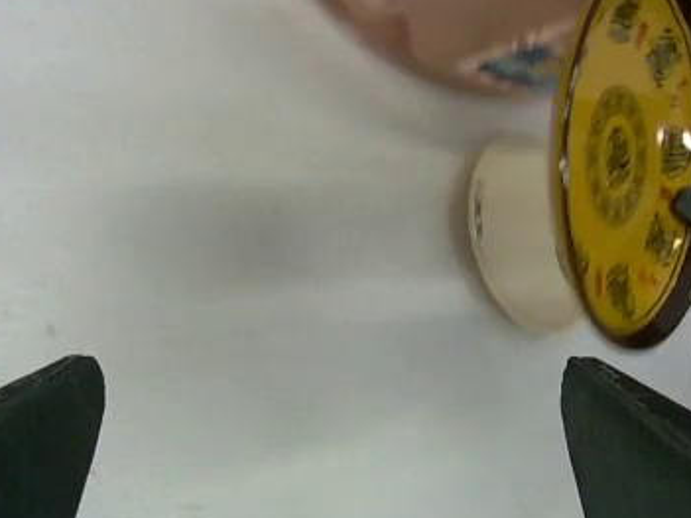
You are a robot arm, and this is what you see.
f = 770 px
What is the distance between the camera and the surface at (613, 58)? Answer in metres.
That's 0.306 m.
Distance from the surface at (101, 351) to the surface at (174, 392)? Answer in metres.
0.041 m or so.
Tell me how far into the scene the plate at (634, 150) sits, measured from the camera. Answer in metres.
Its depth is about 0.318 m.
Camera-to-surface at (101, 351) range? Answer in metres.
I'd estimate 0.352 m.
